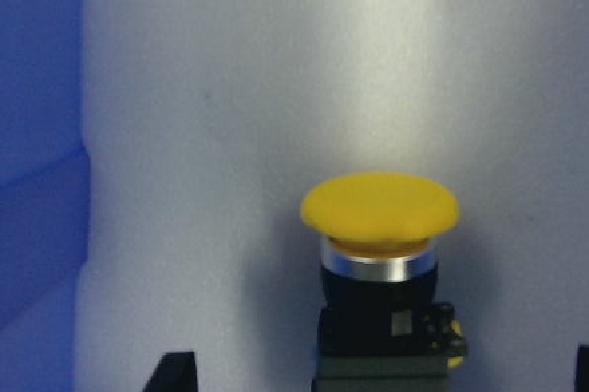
delta to the yellow-capped button (gripper frame) = 0.1 in to the left, 1.5 in up, 0.1 in forward
